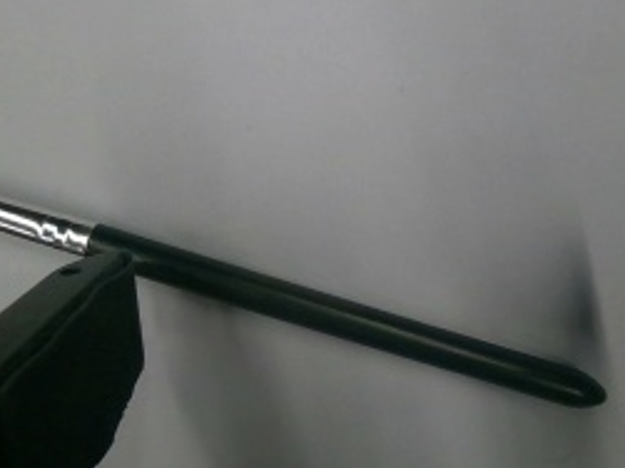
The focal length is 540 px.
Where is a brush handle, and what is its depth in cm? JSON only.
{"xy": [170, 265], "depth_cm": 10.3}
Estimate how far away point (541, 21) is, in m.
0.102
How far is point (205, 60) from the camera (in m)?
0.104
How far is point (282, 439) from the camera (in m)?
0.109
